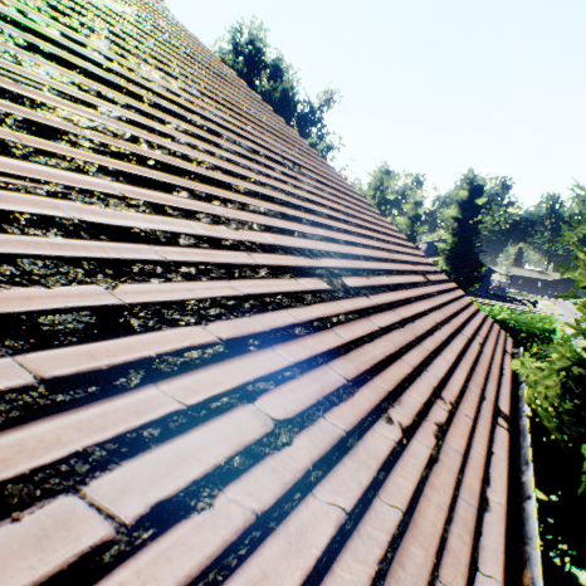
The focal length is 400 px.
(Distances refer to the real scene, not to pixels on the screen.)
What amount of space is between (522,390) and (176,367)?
18.0 feet

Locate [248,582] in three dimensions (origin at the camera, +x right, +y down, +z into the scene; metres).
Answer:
(-0.11, 0.74, 1.01)

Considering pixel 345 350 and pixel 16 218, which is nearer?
pixel 16 218

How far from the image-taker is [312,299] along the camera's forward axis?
2495 millimetres

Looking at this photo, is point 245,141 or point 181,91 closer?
point 181,91

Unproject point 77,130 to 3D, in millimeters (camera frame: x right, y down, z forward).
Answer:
(-994, -753, 1941)

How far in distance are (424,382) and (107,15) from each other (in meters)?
3.97

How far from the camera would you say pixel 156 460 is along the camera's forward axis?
1.07 meters

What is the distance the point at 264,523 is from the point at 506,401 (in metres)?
3.97

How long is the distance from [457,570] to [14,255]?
6.61ft

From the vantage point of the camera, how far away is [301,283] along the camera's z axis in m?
2.54

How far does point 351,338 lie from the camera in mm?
2505

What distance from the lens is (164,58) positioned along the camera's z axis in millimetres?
3901

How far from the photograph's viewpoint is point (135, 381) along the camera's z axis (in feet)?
3.93

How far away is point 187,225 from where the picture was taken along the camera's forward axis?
2.05 m

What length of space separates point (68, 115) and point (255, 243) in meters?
1.11

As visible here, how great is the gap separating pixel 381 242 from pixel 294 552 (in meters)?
4.65

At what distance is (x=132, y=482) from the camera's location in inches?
39.1

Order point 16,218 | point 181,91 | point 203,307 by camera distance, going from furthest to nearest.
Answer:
1. point 181,91
2. point 203,307
3. point 16,218

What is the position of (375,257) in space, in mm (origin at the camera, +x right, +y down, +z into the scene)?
(944, -402, 4527)

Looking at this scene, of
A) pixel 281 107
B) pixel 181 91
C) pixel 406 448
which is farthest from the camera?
pixel 281 107

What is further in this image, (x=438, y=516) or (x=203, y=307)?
(x=438, y=516)

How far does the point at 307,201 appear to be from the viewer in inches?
160
